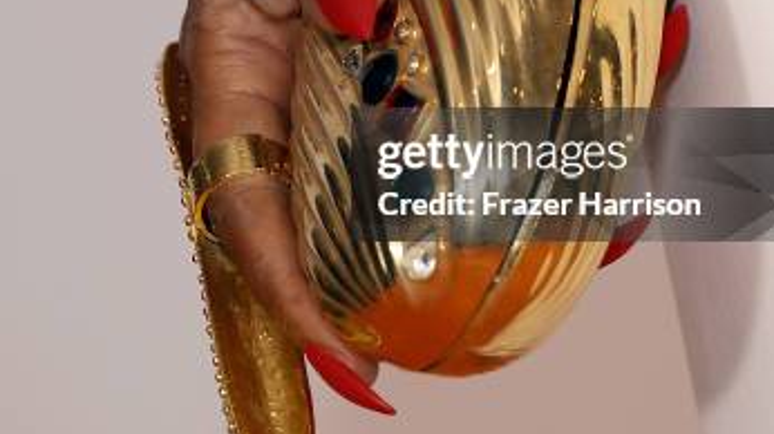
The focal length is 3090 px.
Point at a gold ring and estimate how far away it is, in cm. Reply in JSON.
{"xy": [231, 171], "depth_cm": 66.9}
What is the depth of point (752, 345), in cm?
66.3
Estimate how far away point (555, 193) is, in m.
0.612
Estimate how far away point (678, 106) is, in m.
0.685
